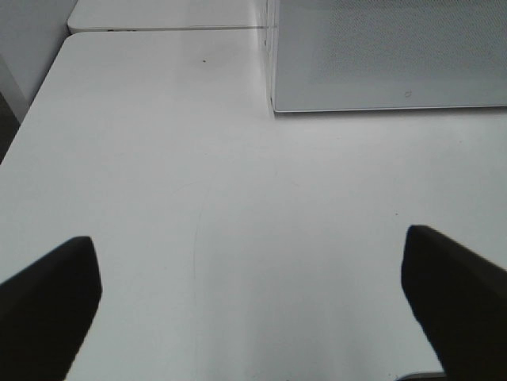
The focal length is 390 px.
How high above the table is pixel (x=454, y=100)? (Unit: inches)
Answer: 0.9
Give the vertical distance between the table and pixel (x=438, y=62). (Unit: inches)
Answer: 3.2
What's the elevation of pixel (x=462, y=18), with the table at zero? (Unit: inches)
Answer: 5.3
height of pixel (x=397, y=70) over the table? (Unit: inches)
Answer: 2.8
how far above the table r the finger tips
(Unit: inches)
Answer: 9.3
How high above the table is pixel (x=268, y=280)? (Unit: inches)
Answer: 0.0
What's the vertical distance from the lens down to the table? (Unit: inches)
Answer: 13.7
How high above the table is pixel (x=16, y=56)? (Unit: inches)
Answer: 2.1
